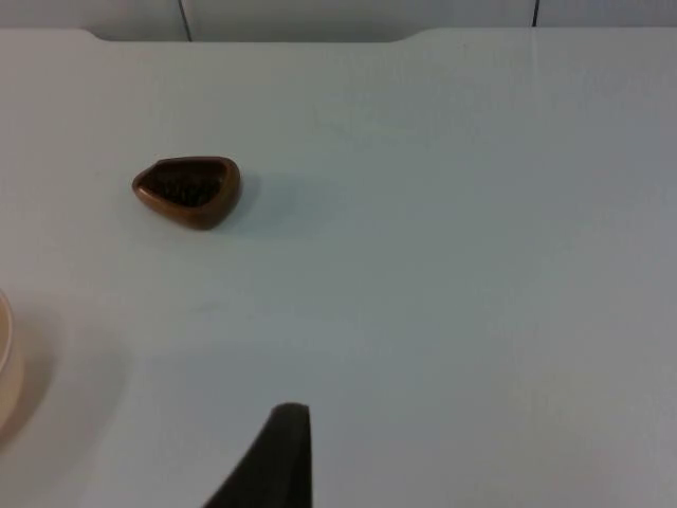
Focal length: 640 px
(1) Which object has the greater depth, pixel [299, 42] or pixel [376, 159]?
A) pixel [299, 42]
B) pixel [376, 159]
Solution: A)
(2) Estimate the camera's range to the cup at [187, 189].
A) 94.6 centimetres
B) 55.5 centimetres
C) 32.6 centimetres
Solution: B)
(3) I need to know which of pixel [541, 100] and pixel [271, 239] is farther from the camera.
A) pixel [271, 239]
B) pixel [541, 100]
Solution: B)
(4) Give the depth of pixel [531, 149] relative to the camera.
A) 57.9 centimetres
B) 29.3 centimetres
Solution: A)
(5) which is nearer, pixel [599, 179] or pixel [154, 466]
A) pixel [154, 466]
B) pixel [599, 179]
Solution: A)
